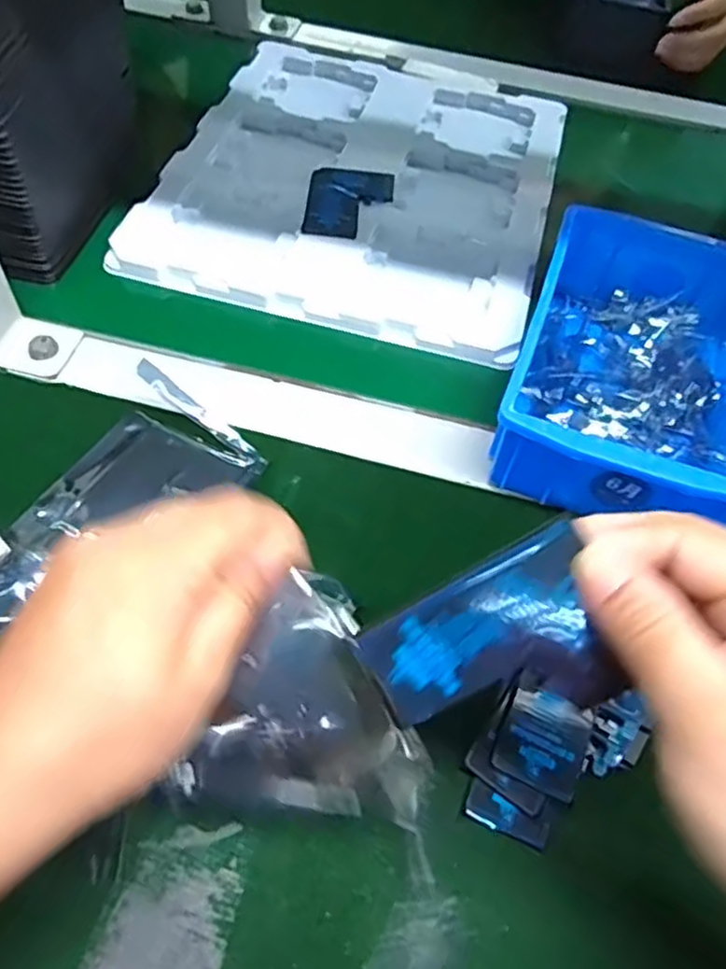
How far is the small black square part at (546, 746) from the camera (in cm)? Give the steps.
Edge pixels: (559, 698), (524, 784)
Physical span ≈ 4.0 cm
Span in the image = √((559 − 524)² + (784 − 698)²) = 93 px
Focal length ≈ 700 px
Depth = focal length × physical span / span in the image = 700 × 4.0 / 93 = 30.1 cm
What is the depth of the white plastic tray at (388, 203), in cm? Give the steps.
Edge pixels: (109, 235), (522, 334)
Physical span ≈ 32.6 cm
Span in the image = √((522 − 109)² + (334 − 235)²) = 425 px
Depth = focal length × physical span / span in the image = 700 × 32.6 / 425 = 53.7 cm
